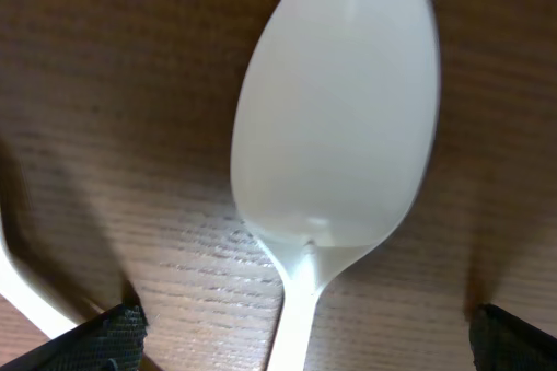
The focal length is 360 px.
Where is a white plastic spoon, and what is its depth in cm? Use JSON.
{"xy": [337, 108], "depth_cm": 6.5}
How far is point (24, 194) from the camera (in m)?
0.07
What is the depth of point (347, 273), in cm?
8.9
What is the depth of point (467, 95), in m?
0.07
